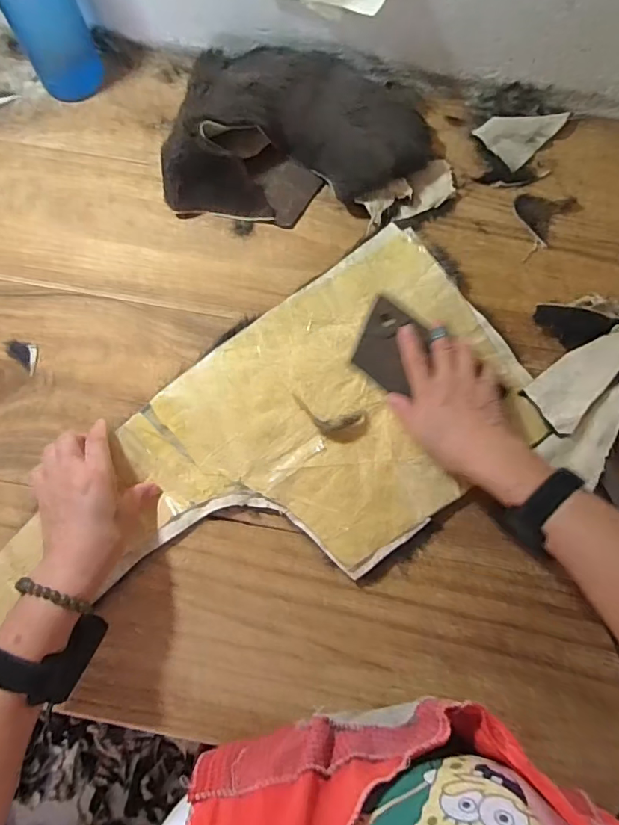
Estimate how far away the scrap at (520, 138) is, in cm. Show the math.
Opposite edges: (508, 168), (568, 112)
Actual span ≈ 10.2 cm
Span in the image = √((568 - 508)² + (168 - 112)²) = 82 px
Focal length ≈ 480 px
Distance from the camera = focal length × actual span / span in the image = 480 × 10.2 / 82 = 59.7 cm
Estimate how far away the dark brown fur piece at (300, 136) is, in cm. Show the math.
Opposite edges: (171, 125), (442, 154)
Actual span ≈ 32.2 cm
Span in the image = √((442 - 171)² + (154 - 125)²) = 273 px
Distance from the camera = focal length × actual span / span in the image = 480 × 32.2 / 273 = 56.6 cm
